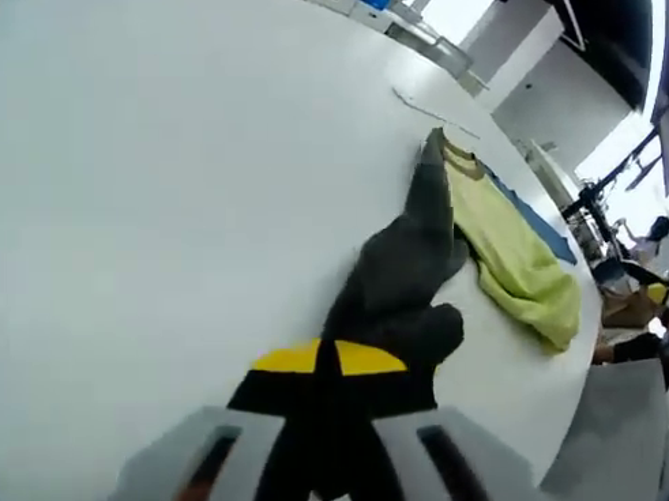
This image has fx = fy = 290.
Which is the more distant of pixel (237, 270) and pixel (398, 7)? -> Pixel (398, 7).
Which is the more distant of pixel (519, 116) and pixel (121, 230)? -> Pixel (519, 116).
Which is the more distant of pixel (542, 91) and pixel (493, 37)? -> Pixel (542, 91).
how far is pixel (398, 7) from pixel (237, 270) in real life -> Approx. 540 cm.
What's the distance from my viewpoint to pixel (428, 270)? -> Approx. 17 cm.
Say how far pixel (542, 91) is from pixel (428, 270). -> Approx. 558 cm.
